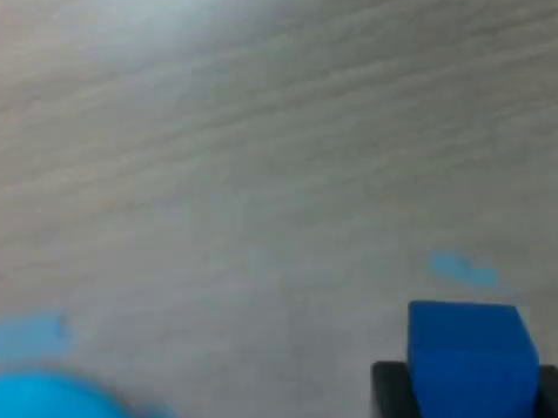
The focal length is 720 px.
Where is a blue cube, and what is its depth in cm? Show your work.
Location: (472, 355)
Edges: (410, 369), (537, 369)
Apparent span = 537 − 410 = 127 px
Actual span ≈ 2.5 cm
Distance from the camera = focal length × actual span / apparent span = 720 × 2.5 / 127 = 14.2 cm
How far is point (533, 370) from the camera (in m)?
0.143
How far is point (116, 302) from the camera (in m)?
0.258
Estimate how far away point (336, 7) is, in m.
0.223
